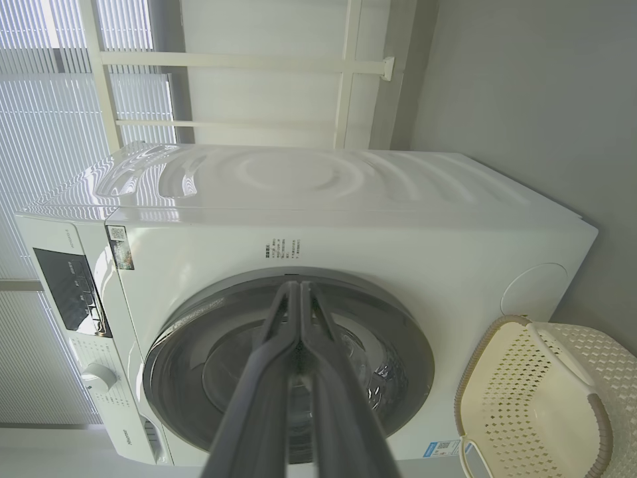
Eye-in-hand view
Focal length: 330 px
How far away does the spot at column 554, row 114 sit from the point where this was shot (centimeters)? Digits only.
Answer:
62.3
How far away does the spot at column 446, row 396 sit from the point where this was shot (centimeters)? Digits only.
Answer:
61.8
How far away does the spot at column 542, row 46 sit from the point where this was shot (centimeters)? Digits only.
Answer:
65.9
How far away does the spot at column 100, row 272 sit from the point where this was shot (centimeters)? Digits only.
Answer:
42.9
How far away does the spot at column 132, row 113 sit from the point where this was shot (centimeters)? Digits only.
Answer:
123.3
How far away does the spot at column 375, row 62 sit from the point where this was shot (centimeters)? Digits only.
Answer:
125.9
